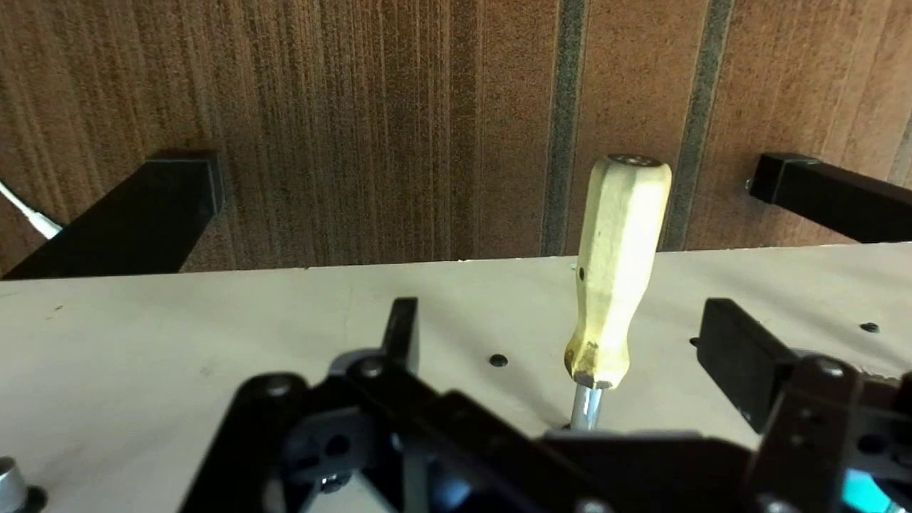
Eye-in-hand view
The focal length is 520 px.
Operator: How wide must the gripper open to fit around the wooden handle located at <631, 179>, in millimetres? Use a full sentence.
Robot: Edge to edge, the wooden handle located at <631, 179> spans 34 millimetres.
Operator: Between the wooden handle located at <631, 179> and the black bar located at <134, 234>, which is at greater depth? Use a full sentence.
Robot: Of the wooden handle located at <631, 179> and the black bar located at <134, 234>, the one sitting further away is the black bar.
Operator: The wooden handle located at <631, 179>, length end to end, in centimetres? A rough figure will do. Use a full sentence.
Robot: The object referred to as the wooden handle located at <631, 179> is roughly 12 centimetres long.
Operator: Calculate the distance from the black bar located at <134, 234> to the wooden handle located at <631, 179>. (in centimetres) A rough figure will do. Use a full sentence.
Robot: From the black bar located at <134, 234> to the wooden handle located at <631, 179> it is 66 centimetres.
